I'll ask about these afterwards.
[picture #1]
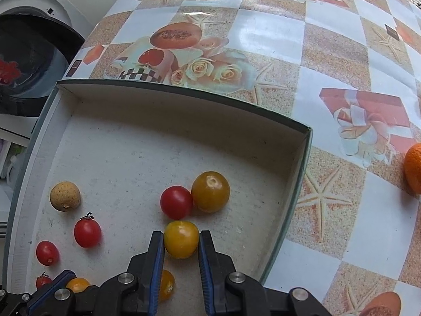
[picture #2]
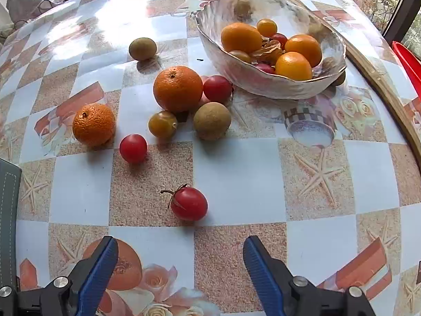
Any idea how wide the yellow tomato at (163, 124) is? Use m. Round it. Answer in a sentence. In reality, the yellow tomato at (163, 124) is 0.02 m wide.
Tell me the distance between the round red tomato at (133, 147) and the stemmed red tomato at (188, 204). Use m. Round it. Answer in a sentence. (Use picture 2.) Between the round red tomato at (133, 147) and the stemmed red tomato at (188, 204), the distance is 0.06 m.
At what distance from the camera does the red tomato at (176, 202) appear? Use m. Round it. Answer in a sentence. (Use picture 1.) In camera coordinates, the red tomato at (176, 202) has a depth of 0.12 m.
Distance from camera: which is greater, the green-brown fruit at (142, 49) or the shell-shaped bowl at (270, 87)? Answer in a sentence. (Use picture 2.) Between the green-brown fruit at (142, 49) and the shell-shaped bowl at (270, 87), the one lying at greater depth is the green-brown fruit.
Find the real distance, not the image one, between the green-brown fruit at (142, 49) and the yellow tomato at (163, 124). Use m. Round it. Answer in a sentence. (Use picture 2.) The yellow tomato at (163, 124) lies at a distance from the green-brown fruit at (142, 49) of about 0.09 m.
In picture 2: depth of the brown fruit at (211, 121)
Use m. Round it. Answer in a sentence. The range from the camera to the brown fruit at (211, 121) is 0.14 m.
